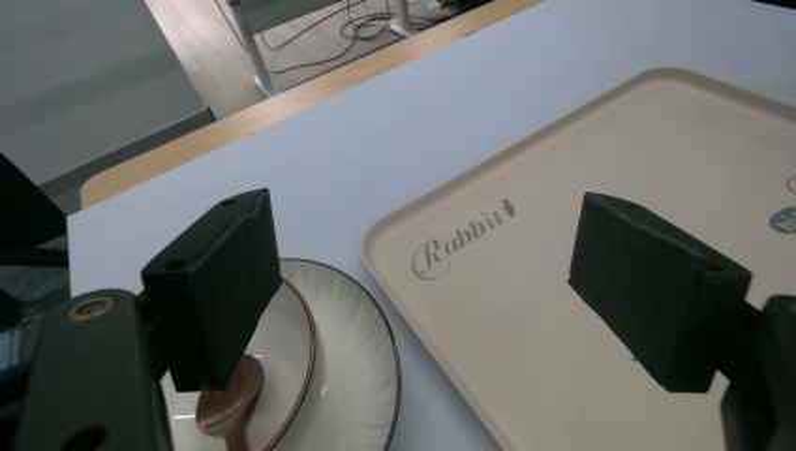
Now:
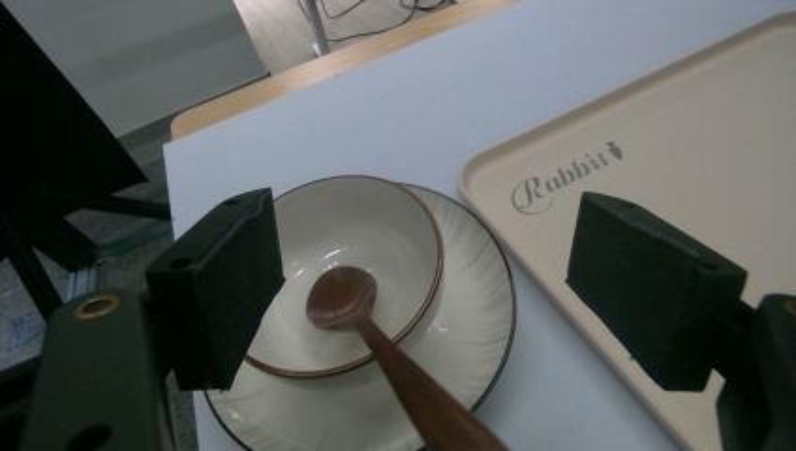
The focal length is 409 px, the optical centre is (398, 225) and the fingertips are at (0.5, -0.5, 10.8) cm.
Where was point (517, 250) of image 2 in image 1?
[415, 320]
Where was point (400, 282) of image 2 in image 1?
[295, 364]
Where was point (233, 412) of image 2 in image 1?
out of view
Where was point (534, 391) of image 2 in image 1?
out of view
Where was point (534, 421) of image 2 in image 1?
out of view
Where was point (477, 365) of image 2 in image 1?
[367, 450]
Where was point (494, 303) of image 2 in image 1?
[385, 383]
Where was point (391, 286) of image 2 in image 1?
[287, 371]
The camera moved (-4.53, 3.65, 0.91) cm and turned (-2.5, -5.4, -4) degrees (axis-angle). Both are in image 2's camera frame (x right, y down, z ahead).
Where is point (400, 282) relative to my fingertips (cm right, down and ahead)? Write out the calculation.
In image 1: (295, 364)
Lens distortion: small
Without the rotation = (295, 364) rotated by (2.5, 5.4, 4) degrees = (328, 336)
Disparity in x = 328 − 400 = -72 px
Pixels from centre = 328 − 398 = -70 px
Depth = (focal length × move right − pixels from centre × move ahead) / disparity = (409 × (-4.53) − (-70) × 0.91) / (-72) = (-1852.77 − (-63.7)) / (-72) = -1789.07 / (-72) = 24.8 cm
Right of the camera = (x − centre x) × depth / focal length = (400 − 398) × 24.8 / 409 = 0.1 cm
Down from the camera = (y − centre y) × depth / focal length = (282 − 225) × 24.8 / 409 = 3.5 cm
Offset = (right, down, depth) − fingertips = (0.1, 3.5, 24.8) − (0.5, -0.5, 10.8) = (-0.4, 4.0, 14.0) cm
Between the fingers? no
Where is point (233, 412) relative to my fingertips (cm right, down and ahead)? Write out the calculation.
In image 1: out of view, so can't triangulate
Depth ≈ 20.8 cm
Right of the camera = (x − centre x) × depth / focal length = (233 − 398) × 20.8 / 409 = -8.4 cm
Down from the camera = (y − centre y) × depth / focal length = (412 − 225) × 20.8 / 409 = 9.5 cm
Offset = (right, down, depth) − fingertips = (-8.4, 9.5, 20.8) − (0.5, -0.5, 10.8) = (-8.9, 10.0, 10.0) cm
Between the fingers? no
